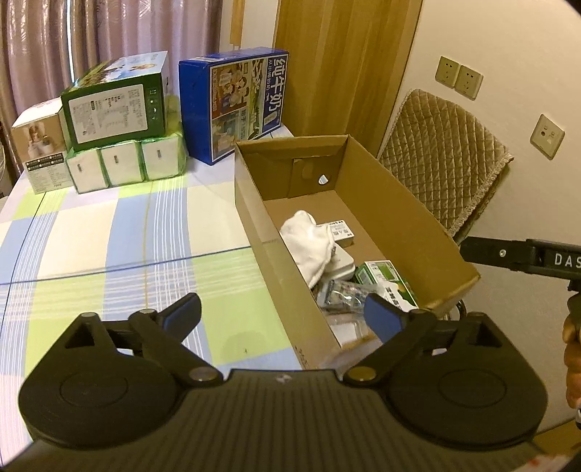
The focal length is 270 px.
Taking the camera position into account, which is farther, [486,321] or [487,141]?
[487,141]

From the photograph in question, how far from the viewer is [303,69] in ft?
2.217

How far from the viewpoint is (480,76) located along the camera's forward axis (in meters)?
0.528

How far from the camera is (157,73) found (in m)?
0.368

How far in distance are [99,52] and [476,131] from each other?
5.331ft

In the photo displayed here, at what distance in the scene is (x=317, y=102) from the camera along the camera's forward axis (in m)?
0.774

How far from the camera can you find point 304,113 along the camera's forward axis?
78.3 cm

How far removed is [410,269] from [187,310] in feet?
1.177

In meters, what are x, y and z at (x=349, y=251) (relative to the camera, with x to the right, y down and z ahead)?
(0.109, 0.034, 0.441)

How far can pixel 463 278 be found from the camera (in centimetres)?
28.3

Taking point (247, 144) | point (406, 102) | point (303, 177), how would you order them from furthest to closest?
point (406, 102)
point (303, 177)
point (247, 144)

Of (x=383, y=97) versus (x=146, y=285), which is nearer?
(x=146, y=285)

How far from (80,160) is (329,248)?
0.485 m

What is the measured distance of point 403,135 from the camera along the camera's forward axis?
0.806m

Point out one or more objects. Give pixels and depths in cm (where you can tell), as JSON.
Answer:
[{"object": "green box", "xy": [116, 109], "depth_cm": 38.0}, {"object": "small beige box", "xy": [37, 152]}, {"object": "tall blue milk carton case", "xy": [247, 105], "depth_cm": 56.3}, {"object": "cardboard box", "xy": [399, 221], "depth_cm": 39.0}, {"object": "checked tablecloth", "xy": [109, 232], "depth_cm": 40.2}]

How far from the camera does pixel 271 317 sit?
1.133 feet

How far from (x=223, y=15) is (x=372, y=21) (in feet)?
2.547

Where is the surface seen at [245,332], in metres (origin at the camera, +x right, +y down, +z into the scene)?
(-0.049, 0.129, 0.326)
